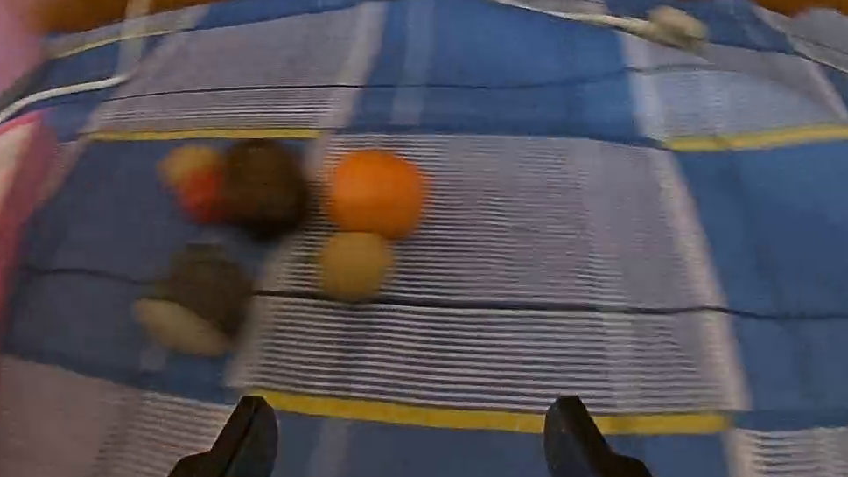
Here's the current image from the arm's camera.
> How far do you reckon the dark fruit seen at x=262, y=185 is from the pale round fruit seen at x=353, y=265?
2.2in
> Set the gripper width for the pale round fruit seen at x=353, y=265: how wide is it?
1.1in
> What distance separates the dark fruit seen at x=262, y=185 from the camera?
8.5in
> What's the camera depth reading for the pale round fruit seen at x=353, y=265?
7.7in
